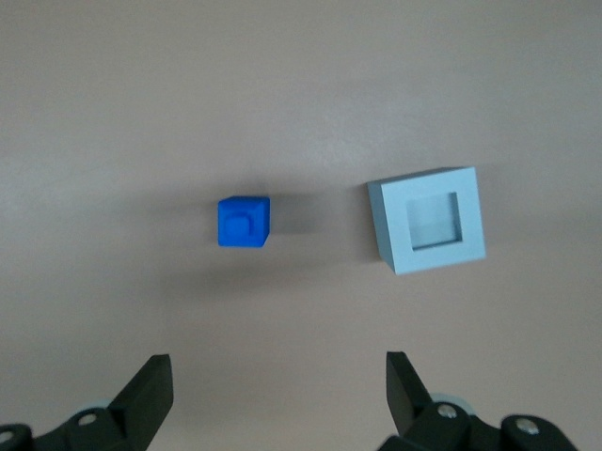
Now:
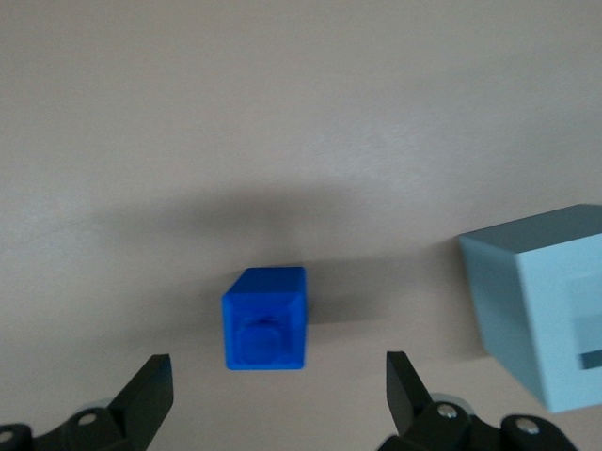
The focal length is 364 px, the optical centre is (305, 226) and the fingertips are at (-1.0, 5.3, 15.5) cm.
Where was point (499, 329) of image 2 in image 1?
[381, 236]
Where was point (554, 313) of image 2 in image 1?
[400, 219]
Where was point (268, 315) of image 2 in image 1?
[244, 213]
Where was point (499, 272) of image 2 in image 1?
[378, 198]
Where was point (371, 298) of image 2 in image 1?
[311, 220]
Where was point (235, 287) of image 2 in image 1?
[224, 200]
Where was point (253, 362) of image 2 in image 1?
[234, 241]
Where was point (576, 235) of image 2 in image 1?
[416, 177]
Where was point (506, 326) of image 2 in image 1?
[382, 232]
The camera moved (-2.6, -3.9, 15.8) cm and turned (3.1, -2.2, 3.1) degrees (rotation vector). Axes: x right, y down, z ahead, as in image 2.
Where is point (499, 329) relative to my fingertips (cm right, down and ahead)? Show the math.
Match in image 1: (381, 236)
Lens distortion: small
Corrected for the turn = (381, 236) rotated by (-3.1, 2.2, -3.1) degrees = (397, 251)
Disparity in x = 397 − 499 = -102 px
Pixels from centre = 397 − 305 = 92 px
Depth = (focal length × move right − pixels from centre × move ahead) ÷ disparity = (364 × (-2.6) − 92 × 15.8) ÷ (-102) = (-946.4 − 1453.6) ÷ (-102) = -2400 ÷ (-102) = 23.5 cm
Right of the camera ≈ 12.7 cm
Down from the camera ≈ 6.8 cm
Offset = (right, down, depth) − fingertips = (12.7, 6.8, 23.5) − (-1.0, 5.3, 15.5) = (13.7, 1.5, 8.0) cm
Between the fingers? no
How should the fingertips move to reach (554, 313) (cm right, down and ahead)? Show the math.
Match in image 1: (400, 219)
Lens distortion: small
Corrected for the turn = (400, 219) rotated by (-3.1, 2.2, -3.1) degrees = (415, 233)
Disparity in x = 415 − 554 = -139 px
Pixels from centre = 415 − 305 = 110 px
Depth = (focal length × move right − pixels from centre × move ahead) ÷ disparity = (364 × (-2.6) − 110 × 15.8) ÷ (-139) = (-946.4 − 1738) ÷ (-139) = -2684.4 ÷ (-139) = 19.3 cm
Right of the camera ≈ 13.4 cm
Down from the camera ≈ 4.7 cm
Offset = (right, down, depth) − fingertips = (13.4, 4.7, 19.3) − (-1.0, 5.3, 15.5) = (14.4, -0.6, 3.8) cm
Between the fingers? no
